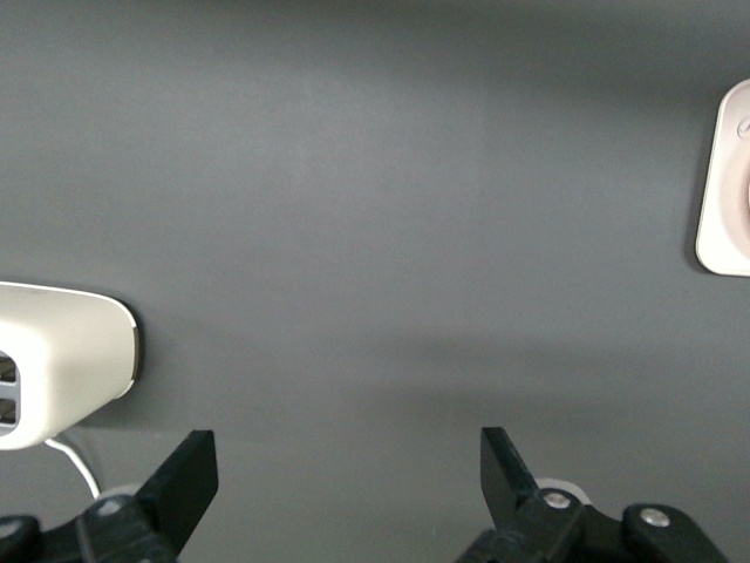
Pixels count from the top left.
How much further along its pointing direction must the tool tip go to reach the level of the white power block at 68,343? 28.3 centimeters.
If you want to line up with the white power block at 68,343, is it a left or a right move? Left.
